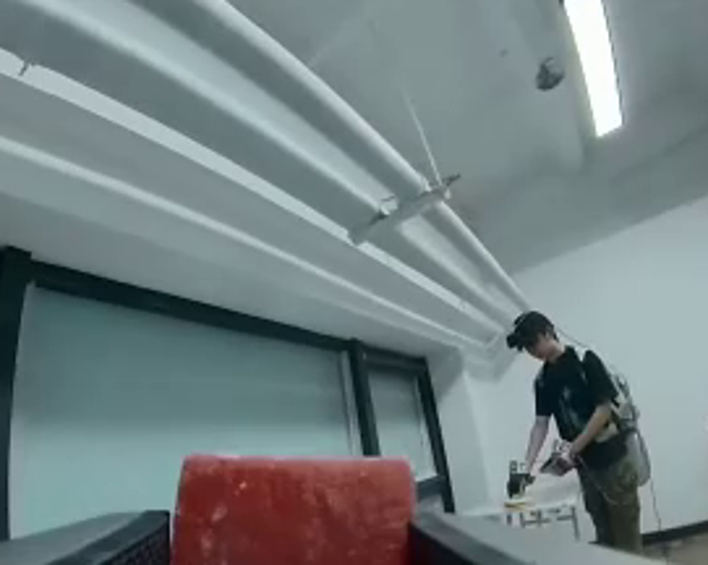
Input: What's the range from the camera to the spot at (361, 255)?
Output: 69.5 in
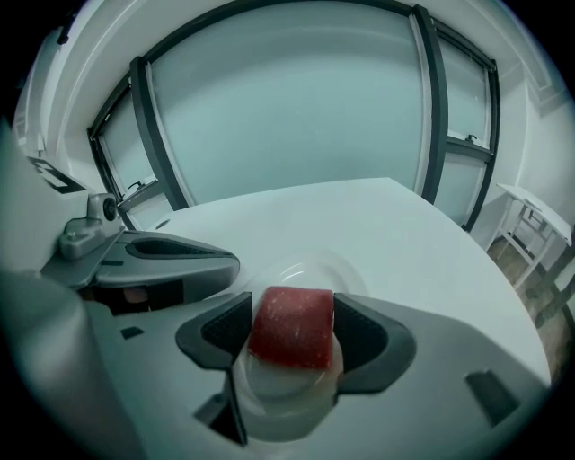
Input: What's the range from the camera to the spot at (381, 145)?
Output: 23.6 in
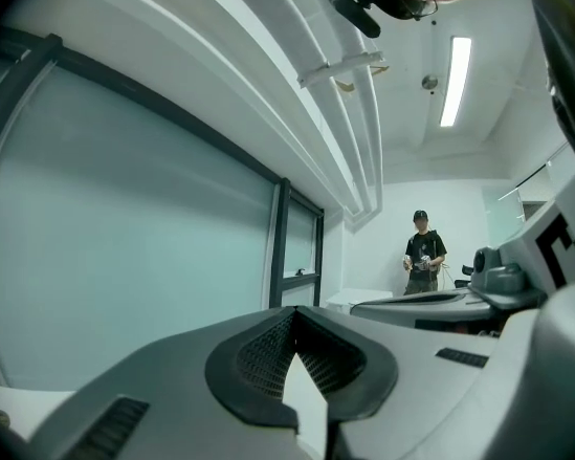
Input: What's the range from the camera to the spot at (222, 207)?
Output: 35.1 in
